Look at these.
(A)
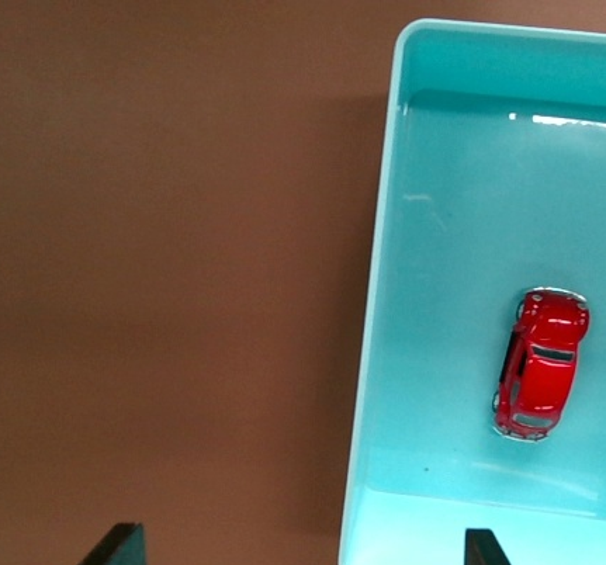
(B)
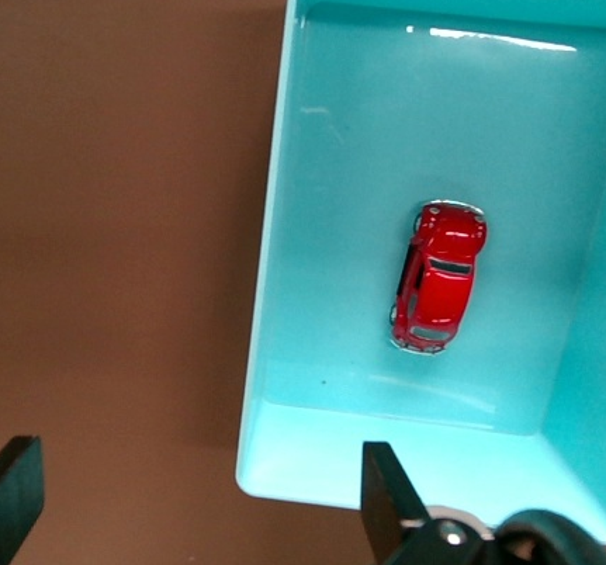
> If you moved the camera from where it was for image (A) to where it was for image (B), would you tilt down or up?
down
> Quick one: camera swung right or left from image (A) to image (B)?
right
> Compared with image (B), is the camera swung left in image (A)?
yes
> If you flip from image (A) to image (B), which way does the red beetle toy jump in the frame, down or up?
up
